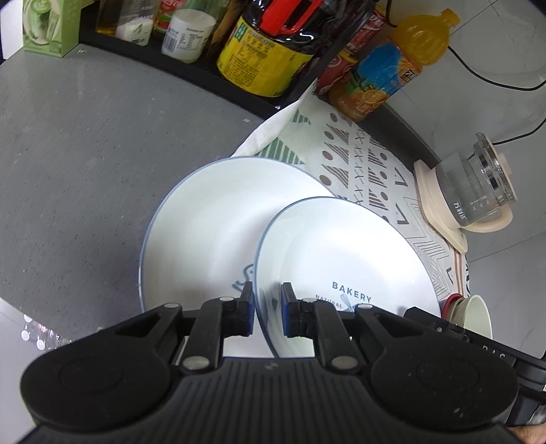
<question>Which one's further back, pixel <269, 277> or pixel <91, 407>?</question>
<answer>Pixel <269, 277></answer>
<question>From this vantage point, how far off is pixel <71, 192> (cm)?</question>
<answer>15.9 cm</answer>
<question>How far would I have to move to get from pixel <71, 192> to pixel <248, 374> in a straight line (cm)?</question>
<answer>19.9 cm</answer>
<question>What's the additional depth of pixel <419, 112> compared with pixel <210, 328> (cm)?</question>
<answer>34.3 cm</answer>
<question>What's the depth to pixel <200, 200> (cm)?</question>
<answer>17.2 cm</answer>
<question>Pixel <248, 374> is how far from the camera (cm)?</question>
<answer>5.5 cm</answer>
